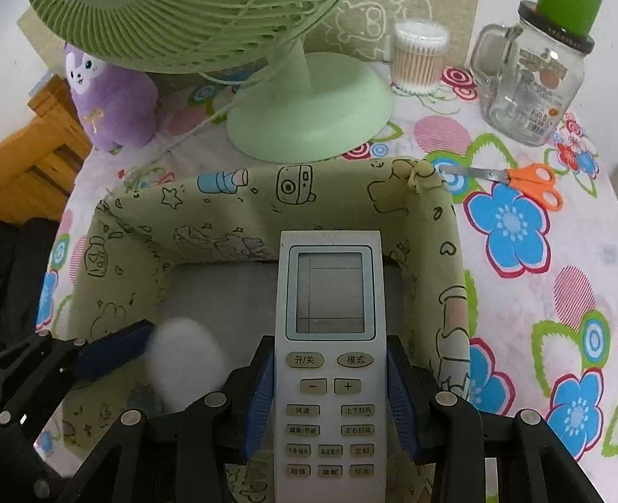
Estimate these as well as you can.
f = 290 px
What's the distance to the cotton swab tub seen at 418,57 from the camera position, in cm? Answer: ~21.9 centimetres.
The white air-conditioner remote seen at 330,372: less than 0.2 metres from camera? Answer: Yes.
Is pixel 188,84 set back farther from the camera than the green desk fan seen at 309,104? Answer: Yes.
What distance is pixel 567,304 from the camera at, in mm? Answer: ~158 millimetres.
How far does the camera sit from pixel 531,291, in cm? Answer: ~16.9 centimetres.
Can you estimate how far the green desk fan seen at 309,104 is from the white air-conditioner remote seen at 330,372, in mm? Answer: ~231 millimetres.
